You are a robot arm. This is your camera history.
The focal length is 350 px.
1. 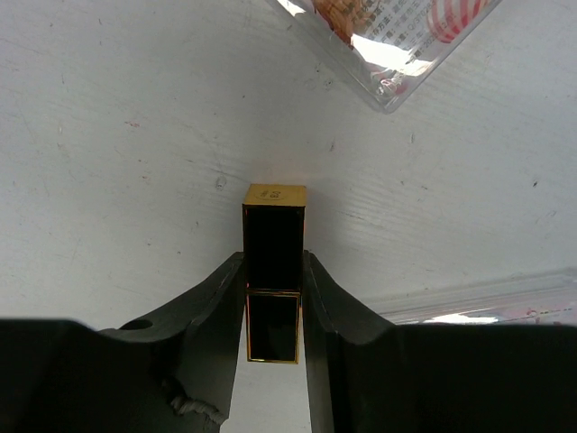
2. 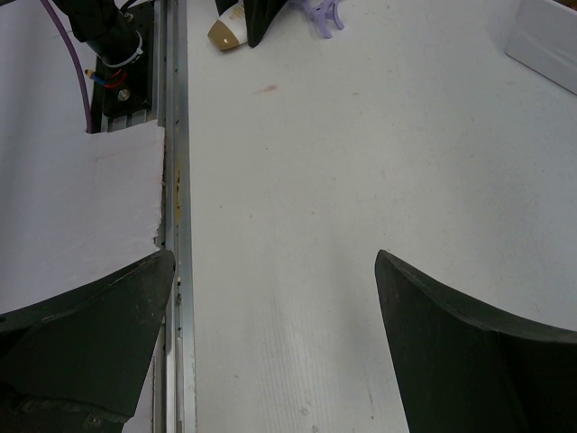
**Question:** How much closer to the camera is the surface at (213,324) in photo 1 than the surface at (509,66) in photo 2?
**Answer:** 10.5 in

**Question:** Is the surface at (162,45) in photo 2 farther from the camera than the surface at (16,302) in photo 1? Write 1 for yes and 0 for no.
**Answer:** 1

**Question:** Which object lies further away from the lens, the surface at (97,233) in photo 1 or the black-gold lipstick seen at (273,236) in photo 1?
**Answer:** the surface at (97,233) in photo 1

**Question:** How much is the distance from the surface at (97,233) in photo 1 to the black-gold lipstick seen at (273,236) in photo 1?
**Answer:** 3.3 in

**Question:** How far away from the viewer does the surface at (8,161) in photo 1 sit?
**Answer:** 5.7 in

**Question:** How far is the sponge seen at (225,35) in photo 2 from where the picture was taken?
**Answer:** 17.6 in

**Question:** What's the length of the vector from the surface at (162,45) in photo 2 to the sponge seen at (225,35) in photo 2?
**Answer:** 4.7 in

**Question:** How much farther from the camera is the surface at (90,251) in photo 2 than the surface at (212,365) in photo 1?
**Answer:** 12.8 in

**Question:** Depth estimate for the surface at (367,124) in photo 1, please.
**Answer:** 5.2 in

